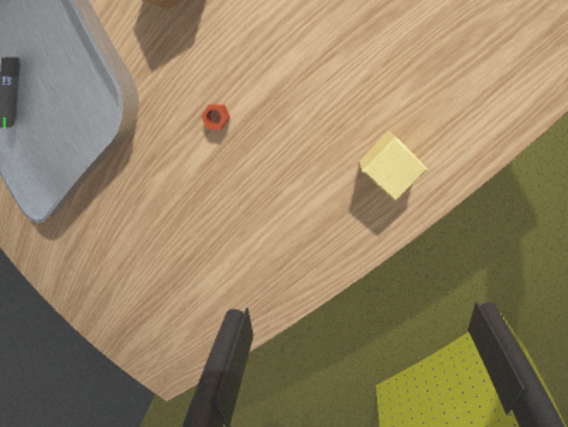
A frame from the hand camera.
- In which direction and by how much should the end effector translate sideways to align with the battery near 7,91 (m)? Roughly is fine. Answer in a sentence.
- The side-to-side move that centers the gripper on the battery near 7,91 is 0.30 m to the left.
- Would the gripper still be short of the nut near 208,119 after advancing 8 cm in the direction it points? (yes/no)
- Yes
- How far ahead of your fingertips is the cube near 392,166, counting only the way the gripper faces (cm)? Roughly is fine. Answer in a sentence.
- Ignoring sideways offset, the cube near 392,166 is ahead of the fingertips along the approach axis by 10 cm.
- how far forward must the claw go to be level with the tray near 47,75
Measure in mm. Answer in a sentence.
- Moving straight along its axis, the tool tip reaches the level of the tray near 47,75 after 131 mm.
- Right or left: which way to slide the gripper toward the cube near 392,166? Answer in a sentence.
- To bring the tool in line with the cube near 392,166, nudge it right.
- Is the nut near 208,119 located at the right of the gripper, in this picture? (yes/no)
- No
